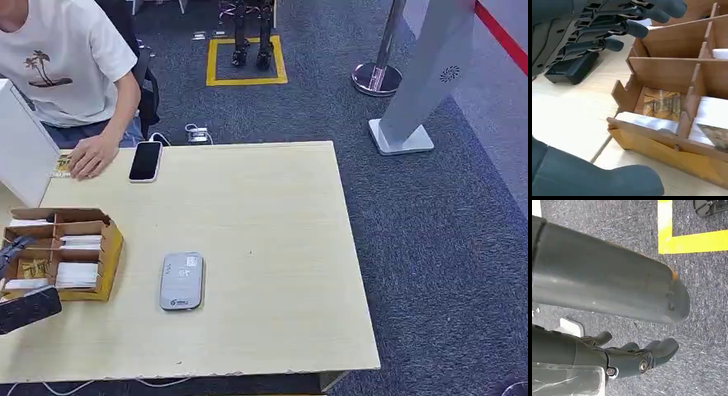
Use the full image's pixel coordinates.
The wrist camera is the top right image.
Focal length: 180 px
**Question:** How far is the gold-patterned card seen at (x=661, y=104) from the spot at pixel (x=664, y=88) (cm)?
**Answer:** 2.2cm

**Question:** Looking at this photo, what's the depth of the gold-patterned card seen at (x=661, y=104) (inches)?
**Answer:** 9.2in

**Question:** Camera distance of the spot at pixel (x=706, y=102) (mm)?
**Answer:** 176mm

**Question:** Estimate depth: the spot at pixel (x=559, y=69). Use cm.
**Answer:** 57.7cm

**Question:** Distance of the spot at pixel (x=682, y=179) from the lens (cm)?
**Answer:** 19.4cm

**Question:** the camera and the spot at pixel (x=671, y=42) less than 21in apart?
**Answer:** Yes

